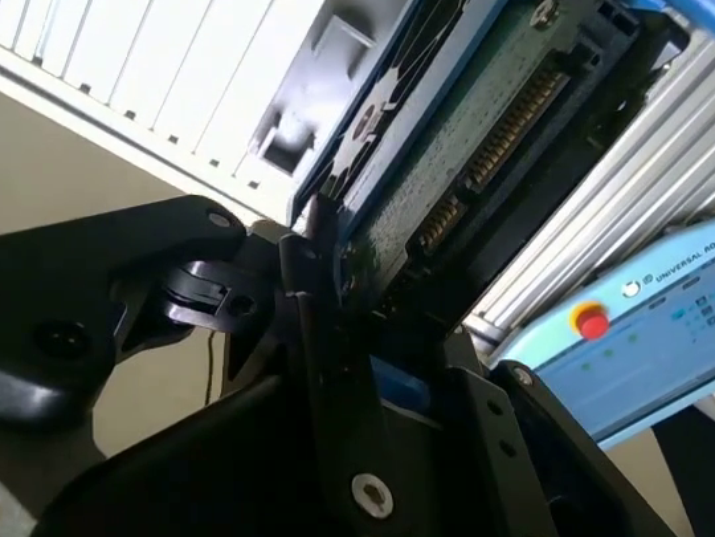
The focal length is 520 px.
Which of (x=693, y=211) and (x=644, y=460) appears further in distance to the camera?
(x=644, y=460)

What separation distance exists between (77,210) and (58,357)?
4.746ft

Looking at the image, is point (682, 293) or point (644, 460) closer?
point (682, 293)

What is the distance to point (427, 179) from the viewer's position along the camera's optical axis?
0.11 metres

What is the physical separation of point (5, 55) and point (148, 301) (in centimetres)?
44.1

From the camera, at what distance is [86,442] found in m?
0.06

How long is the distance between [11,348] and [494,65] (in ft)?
0.30

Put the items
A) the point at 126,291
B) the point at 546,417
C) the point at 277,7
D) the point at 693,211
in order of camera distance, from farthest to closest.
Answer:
the point at 693,211 → the point at 277,7 → the point at 546,417 → the point at 126,291

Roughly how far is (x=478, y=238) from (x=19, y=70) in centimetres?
46.8

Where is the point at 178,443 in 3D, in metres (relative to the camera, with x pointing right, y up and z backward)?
(-0.023, -0.022, -0.065)

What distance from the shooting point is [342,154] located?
0.16 meters

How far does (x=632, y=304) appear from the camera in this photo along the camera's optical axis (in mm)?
525

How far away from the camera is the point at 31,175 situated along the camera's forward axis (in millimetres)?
1268

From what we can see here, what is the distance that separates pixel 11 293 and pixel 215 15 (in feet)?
1.32

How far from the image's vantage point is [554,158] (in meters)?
0.09

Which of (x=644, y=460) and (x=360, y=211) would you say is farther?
(x=644, y=460)

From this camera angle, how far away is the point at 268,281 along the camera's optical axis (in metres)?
0.10

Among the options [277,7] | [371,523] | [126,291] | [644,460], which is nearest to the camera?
[371,523]

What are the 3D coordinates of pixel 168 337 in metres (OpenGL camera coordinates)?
(-0.035, -0.013, -0.095)

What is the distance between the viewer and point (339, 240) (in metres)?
0.13

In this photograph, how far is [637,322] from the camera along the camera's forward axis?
1.787ft

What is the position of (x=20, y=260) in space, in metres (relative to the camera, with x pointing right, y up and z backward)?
(-0.048, 0.001, -0.072)

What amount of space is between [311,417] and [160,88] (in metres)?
0.43
